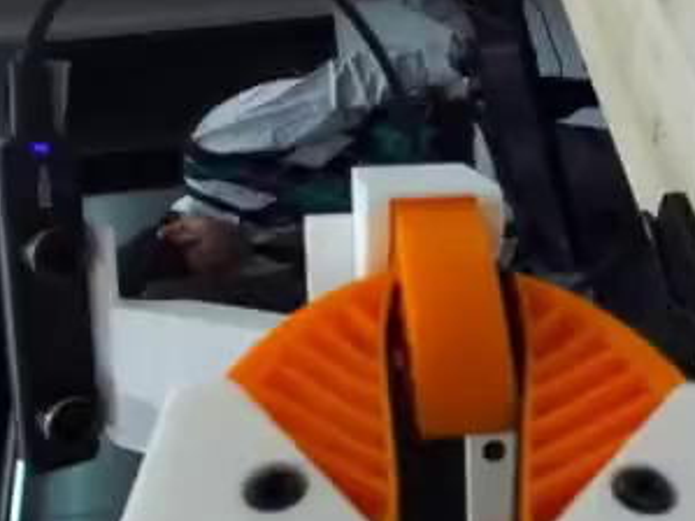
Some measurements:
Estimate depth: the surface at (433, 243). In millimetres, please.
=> ~156 mm
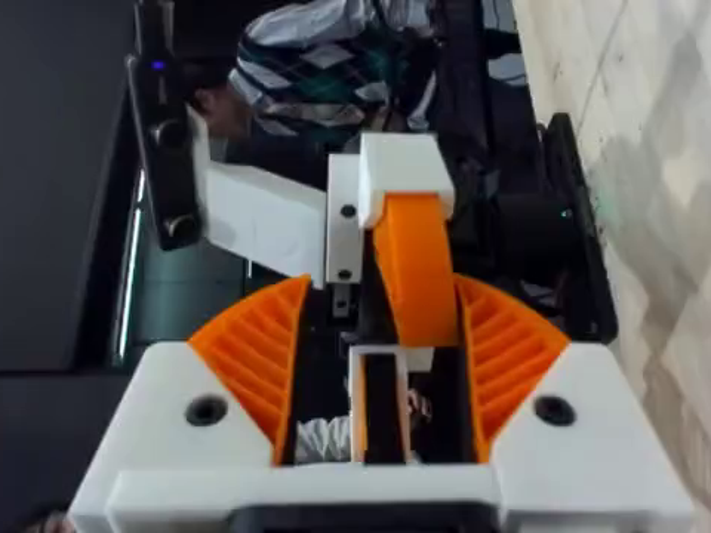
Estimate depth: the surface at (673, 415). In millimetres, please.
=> ~309 mm
